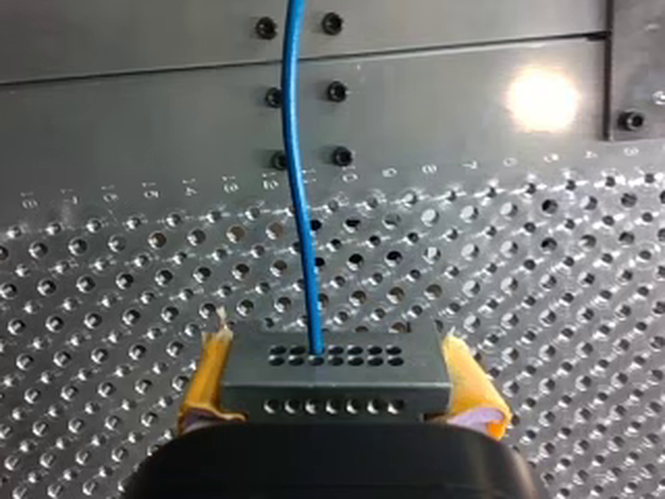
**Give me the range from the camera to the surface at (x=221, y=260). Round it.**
32 cm

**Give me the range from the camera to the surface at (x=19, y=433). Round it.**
34 cm

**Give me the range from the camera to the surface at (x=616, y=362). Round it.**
34 cm

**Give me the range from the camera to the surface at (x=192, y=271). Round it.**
32 cm

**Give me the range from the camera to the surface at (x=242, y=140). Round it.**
31 cm

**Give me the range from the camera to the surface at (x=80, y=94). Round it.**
30 cm

